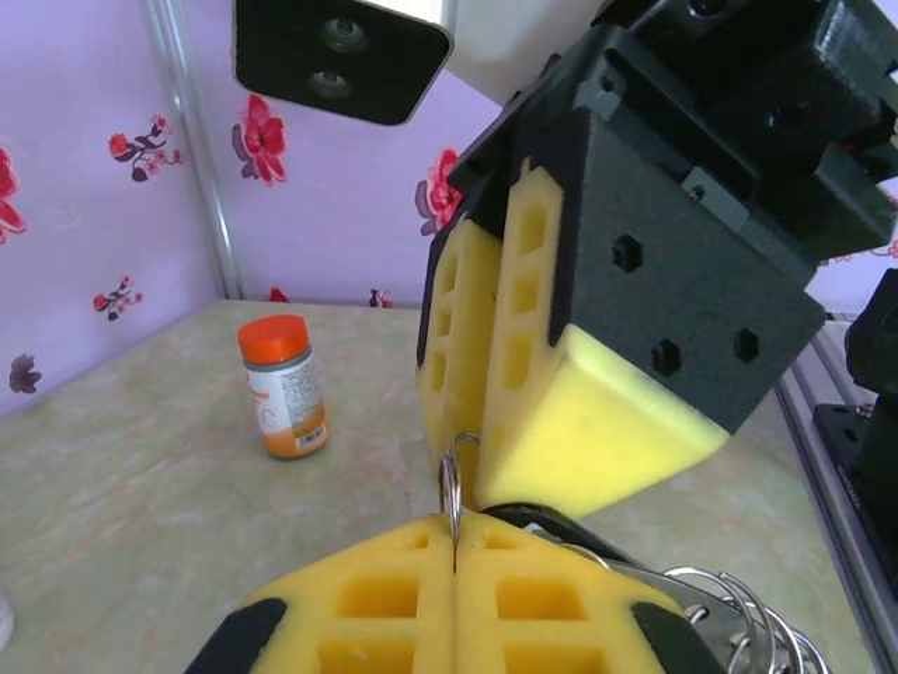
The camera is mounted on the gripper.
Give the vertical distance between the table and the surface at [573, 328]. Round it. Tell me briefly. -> It's 24 cm up.
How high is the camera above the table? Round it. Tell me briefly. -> It's 27 cm up.
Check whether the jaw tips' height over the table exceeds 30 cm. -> no
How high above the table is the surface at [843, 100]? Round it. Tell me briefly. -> Its height is 26 cm.
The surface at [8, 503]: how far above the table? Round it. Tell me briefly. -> It's 0 cm up.
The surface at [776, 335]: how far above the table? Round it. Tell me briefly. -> It's 23 cm up.
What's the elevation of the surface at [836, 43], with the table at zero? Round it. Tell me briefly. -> Its height is 27 cm.
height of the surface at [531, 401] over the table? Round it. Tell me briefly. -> It's 22 cm up.
